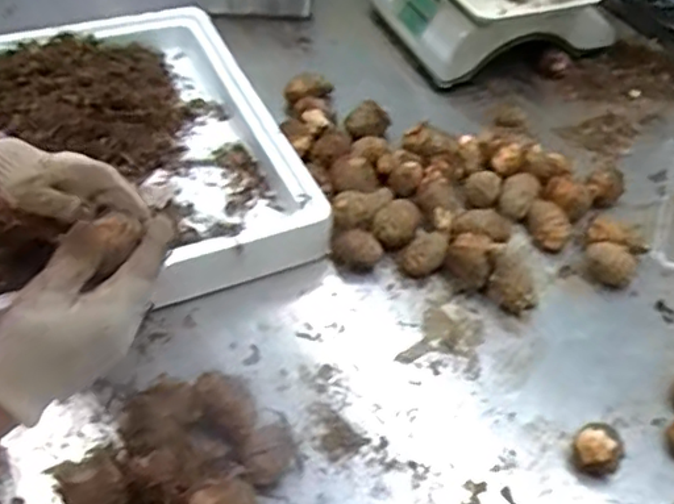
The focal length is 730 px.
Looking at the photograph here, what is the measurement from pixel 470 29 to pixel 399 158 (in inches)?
9.19

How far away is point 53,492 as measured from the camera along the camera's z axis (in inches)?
22.99

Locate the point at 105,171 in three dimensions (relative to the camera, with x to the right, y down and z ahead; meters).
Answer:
(-0.170, -0.059, 0.543)

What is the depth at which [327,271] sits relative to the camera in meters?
0.763

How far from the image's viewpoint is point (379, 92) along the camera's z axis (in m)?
1.002

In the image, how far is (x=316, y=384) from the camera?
2.197ft

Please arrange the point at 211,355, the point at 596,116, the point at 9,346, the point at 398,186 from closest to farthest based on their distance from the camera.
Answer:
the point at 9,346 < the point at 211,355 < the point at 398,186 < the point at 596,116

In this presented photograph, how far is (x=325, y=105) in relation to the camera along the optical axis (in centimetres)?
89.0

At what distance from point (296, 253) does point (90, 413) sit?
0.247m

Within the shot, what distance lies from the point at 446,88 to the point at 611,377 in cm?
45.4

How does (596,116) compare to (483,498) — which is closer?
(483,498)

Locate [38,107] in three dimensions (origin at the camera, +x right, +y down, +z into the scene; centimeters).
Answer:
(-33.6, -16.3, 83.4)

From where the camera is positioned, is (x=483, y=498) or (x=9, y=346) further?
(x=483, y=498)

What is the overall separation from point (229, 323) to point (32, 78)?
0.411 metres

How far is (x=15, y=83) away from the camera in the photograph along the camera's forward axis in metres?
0.866

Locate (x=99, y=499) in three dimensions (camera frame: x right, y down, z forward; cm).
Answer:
(-17.4, 18.2, 54.3)

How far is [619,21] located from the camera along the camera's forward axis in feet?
3.663

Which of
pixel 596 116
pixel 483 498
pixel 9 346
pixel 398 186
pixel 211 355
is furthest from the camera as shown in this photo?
pixel 596 116

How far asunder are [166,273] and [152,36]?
0.429 meters

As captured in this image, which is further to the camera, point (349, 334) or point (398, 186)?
point (398, 186)

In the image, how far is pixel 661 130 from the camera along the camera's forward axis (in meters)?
0.943

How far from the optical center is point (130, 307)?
0.499 metres
